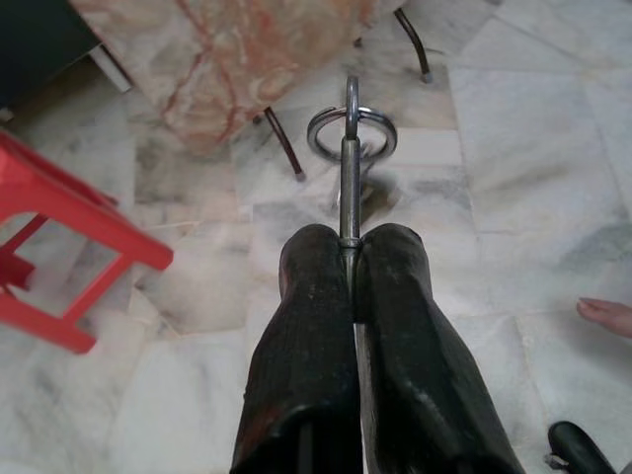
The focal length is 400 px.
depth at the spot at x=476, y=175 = 1004 mm
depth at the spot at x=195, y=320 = 973 mm
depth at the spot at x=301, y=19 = 851 mm
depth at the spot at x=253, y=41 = 816 mm
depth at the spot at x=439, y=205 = 988 mm
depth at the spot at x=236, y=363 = 912 mm
